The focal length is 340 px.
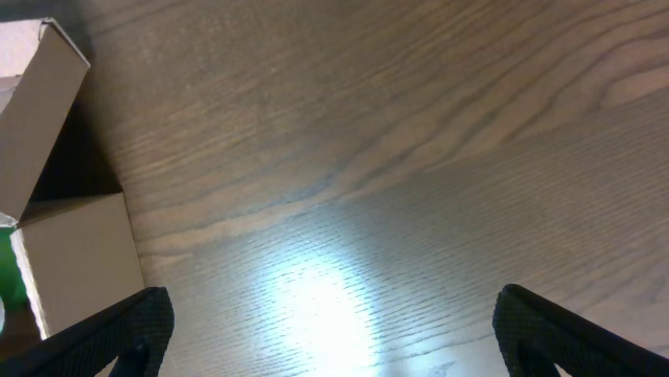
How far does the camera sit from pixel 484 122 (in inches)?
10.69

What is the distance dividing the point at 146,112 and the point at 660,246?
0.45 metres

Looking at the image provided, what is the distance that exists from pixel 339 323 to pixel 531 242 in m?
0.18

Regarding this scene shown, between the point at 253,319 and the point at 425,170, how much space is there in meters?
0.21

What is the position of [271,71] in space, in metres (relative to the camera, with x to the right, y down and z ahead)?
(-0.048, -0.092, 0.272)

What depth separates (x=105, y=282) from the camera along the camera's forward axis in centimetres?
26.0

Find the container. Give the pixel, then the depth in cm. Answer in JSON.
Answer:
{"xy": [63, 241], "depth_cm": 22.9}

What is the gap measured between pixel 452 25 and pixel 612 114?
146 millimetres

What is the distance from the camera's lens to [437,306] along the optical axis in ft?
1.00

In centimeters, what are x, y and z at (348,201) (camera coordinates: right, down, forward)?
(1.5, 1.2, 28.9)

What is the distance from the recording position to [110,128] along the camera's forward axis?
0.29m

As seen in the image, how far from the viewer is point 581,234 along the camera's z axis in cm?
28.6

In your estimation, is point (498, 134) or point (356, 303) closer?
point (498, 134)

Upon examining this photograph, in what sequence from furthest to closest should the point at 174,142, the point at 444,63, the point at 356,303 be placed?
the point at 356,303 > the point at 174,142 > the point at 444,63

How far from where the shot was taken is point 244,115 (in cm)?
28.0

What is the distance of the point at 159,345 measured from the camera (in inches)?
3.54

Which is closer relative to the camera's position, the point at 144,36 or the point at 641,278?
the point at 144,36

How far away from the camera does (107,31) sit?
10.68 inches
